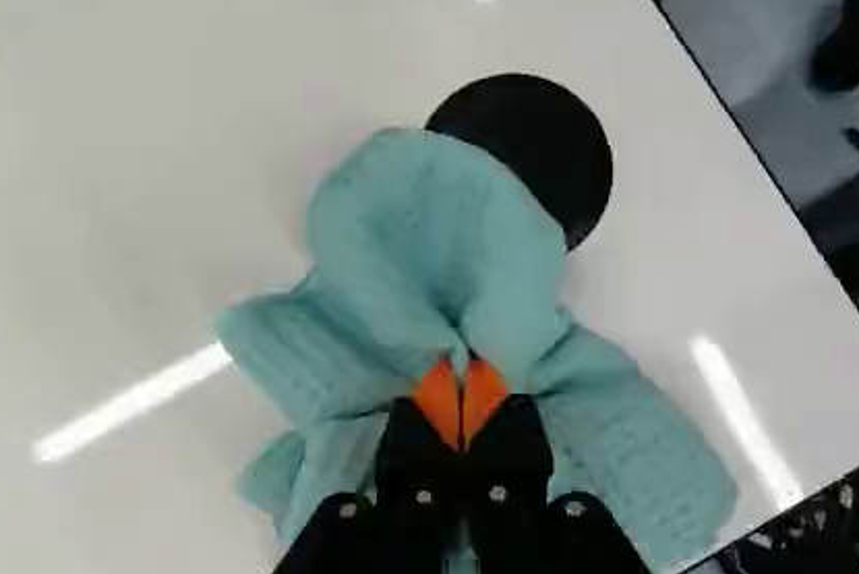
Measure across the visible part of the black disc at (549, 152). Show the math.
Real size ~ 8.3 cm
Endpoints: (467, 84), (607, 201)
Size in pixels = sqrt((607 - 467)**2 + (201 - 84)**2) = 182 px
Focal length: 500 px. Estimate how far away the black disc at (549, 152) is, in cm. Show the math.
Distance = focal length * real size / size in pixels = 500 * 8.3 / 182 = 22.8 cm
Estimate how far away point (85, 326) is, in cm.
23.0
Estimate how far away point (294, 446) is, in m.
0.197
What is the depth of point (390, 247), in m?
0.198
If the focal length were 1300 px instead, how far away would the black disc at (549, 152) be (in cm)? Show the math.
Distance = focal length * real size / size in pixels = 1300 * 8.3 / 182 = 59.3 cm
